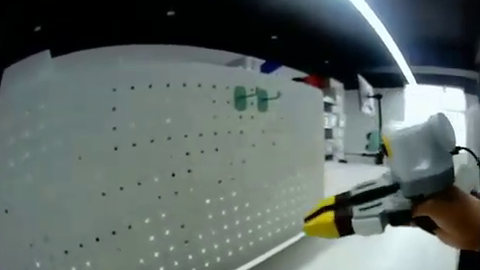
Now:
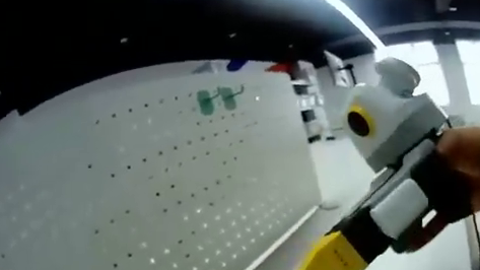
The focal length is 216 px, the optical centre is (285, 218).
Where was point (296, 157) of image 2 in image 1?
[310, 172]
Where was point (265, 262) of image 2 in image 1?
[257, 266]
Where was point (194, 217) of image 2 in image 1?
[202, 206]
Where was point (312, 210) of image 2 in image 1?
hidden
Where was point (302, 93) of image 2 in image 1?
[327, 111]
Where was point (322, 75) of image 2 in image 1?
[350, 98]
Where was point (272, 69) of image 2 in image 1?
[303, 80]
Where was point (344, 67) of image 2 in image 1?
[373, 95]
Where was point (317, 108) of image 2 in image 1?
[336, 128]
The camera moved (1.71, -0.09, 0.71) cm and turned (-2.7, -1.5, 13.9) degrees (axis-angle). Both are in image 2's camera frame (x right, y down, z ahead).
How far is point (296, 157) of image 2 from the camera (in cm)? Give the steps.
Match in image 1: (310, 172)
Lens distortion: small
Corrected for the turn = (310, 172) rotated by (2.7, 1.5, -13.9) degrees = (303, 156)
Disparity in x = 303 - 296 = 7 px, too small to triangulate
Depth: about 49.9 cm
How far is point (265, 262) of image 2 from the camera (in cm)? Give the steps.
Match in image 1: (257, 266)
Lens distortion: small
Corrected for the turn = (257, 266) rotated by (2.7, 1.5, -13.9) degrees = (274, 260)
Disparity in x = 274 - 265 = 9 px, too small to triangulate
Depth: about 41.7 cm
